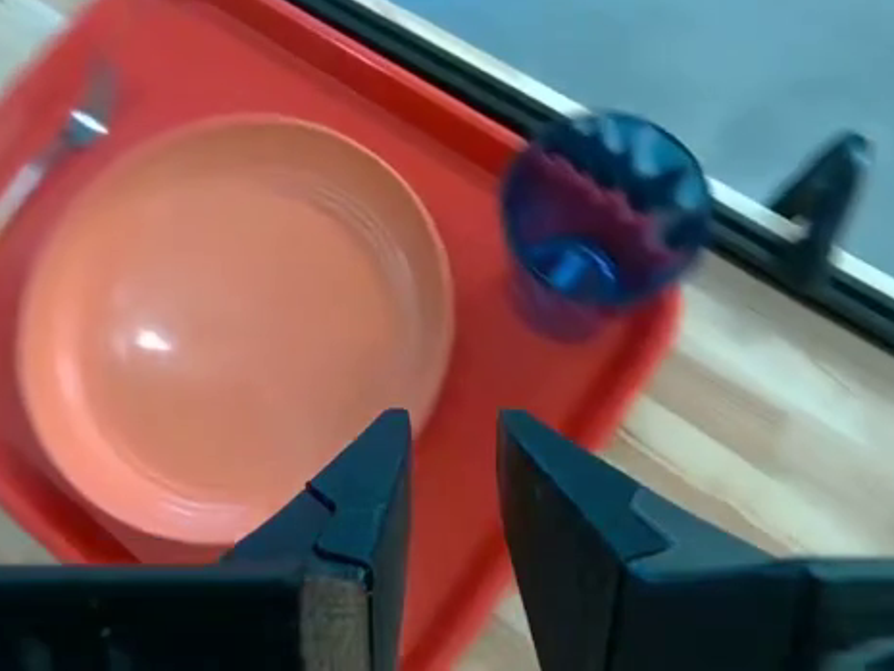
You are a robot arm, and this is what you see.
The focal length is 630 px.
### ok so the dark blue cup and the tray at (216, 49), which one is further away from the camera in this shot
tray

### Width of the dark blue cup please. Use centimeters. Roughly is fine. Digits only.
9

